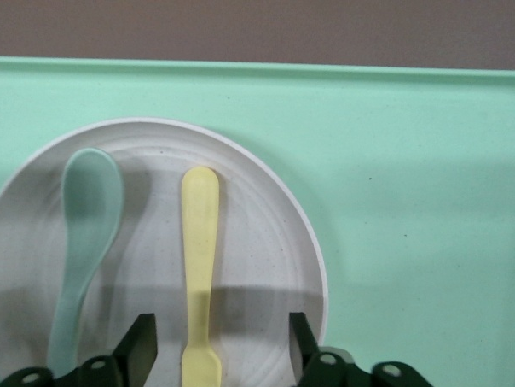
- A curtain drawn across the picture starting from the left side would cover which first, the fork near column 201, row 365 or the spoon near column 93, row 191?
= the spoon
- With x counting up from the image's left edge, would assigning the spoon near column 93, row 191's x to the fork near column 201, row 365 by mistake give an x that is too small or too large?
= too small
